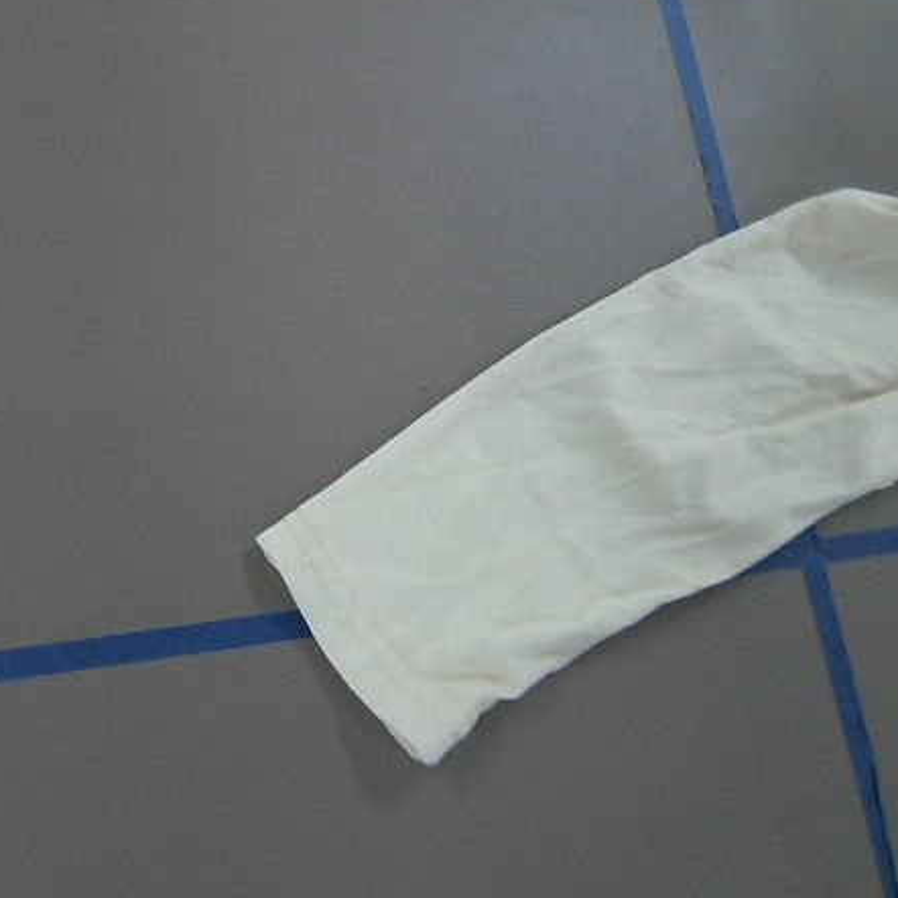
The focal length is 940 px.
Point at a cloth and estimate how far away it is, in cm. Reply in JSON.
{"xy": [803, 360], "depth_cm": 38.2}
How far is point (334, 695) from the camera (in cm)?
32.3
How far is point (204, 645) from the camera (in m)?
0.320
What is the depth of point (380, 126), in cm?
38.1
